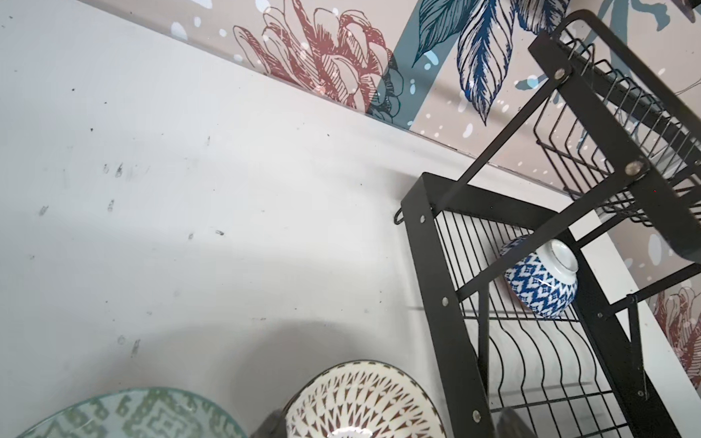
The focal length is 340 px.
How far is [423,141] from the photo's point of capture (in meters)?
0.585

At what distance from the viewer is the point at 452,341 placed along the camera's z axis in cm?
29.9

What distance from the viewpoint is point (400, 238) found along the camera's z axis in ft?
1.391

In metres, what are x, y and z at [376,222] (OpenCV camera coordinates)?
(0.035, 0.005, 0.422)

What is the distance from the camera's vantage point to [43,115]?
0.329 m

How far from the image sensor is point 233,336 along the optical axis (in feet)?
0.925

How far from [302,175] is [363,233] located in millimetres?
98

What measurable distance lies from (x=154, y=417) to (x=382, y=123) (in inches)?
18.83

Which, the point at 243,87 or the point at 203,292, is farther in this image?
the point at 243,87

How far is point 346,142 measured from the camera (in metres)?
0.487

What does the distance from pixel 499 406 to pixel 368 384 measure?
0.171 m

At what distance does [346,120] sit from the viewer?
0.521 meters

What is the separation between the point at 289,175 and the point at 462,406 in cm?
29.0

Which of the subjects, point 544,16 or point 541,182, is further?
point 541,182

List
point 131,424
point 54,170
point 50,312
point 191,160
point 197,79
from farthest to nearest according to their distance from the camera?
point 197,79
point 191,160
point 54,170
point 50,312
point 131,424

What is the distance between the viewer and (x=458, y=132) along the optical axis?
0.636 meters

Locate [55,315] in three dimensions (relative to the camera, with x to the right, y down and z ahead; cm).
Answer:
(-19.5, 6.1, 24.8)

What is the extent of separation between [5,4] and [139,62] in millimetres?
116

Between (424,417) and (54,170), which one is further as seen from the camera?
(54,170)

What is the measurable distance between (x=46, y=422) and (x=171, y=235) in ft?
0.572

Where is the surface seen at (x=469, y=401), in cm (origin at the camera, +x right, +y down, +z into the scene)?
(10.0, 14.4, 26.8)

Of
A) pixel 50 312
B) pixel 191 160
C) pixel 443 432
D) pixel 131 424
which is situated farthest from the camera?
pixel 191 160

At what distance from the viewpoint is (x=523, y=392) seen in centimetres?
33.3
